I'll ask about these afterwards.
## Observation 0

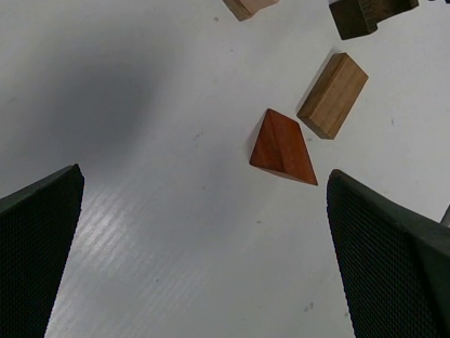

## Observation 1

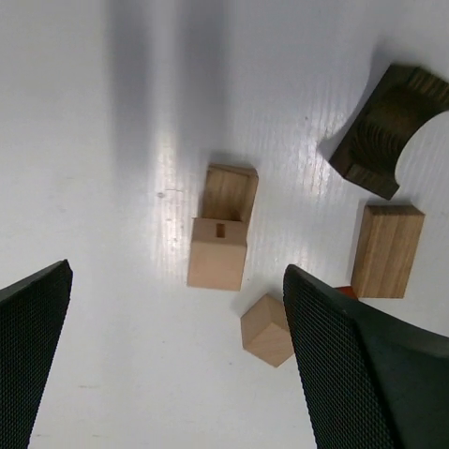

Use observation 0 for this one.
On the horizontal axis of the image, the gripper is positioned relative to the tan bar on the left.
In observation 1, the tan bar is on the right.
